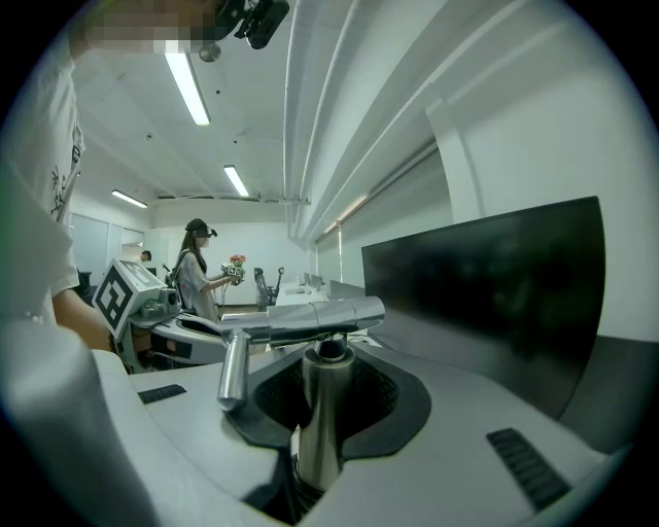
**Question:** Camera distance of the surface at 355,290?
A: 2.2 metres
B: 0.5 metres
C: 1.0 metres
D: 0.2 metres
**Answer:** C

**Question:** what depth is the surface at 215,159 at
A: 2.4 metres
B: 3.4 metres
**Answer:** A

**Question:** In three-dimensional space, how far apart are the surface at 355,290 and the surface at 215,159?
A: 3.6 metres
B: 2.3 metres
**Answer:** A

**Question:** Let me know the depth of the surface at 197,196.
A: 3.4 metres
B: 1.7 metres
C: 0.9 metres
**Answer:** A

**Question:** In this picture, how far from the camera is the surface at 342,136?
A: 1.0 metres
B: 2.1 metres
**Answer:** A

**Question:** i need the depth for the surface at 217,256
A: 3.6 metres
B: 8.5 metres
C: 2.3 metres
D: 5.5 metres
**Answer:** A

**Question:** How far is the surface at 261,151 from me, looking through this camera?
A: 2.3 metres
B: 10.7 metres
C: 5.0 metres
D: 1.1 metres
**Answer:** A

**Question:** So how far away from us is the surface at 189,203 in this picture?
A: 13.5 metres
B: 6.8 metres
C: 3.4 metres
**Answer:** C

